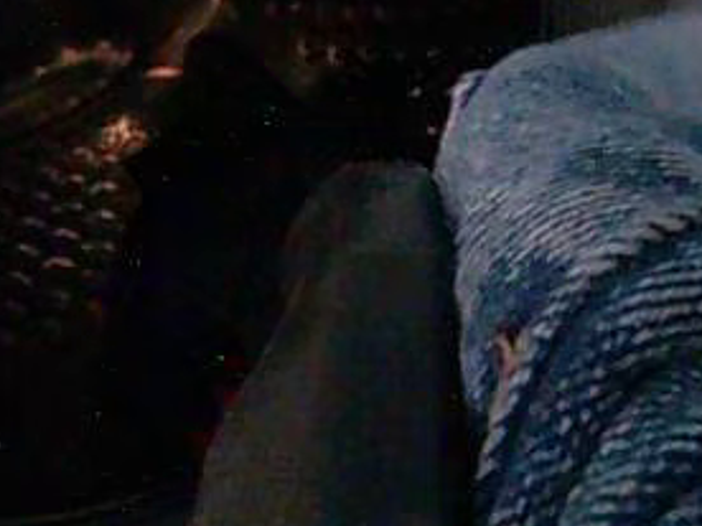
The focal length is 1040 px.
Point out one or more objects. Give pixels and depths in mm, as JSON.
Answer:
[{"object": "dark steel drum", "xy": [133, 120], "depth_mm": 744}]

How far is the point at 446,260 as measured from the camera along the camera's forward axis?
0.072 m

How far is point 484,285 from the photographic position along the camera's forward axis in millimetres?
66

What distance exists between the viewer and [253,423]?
65mm

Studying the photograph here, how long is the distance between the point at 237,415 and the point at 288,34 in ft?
2.160

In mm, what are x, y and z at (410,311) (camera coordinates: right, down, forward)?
(4, 3, 66)

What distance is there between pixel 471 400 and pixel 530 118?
3.0 centimetres

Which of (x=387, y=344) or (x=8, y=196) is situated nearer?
(x=387, y=344)

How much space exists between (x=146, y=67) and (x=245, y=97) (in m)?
0.104

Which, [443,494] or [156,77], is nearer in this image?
[443,494]

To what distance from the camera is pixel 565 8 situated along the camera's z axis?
38.4 cm

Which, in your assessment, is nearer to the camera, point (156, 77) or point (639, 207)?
point (639, 207)

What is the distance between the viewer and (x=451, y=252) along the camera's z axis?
7.4 centimetres

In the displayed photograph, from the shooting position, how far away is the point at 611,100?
88 mm

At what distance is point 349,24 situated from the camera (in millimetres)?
663

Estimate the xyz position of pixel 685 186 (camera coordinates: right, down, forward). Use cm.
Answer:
(2.1, -0.5, 6.5)

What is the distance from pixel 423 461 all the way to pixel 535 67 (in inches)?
2.05

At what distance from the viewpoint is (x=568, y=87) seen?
0.092 meters
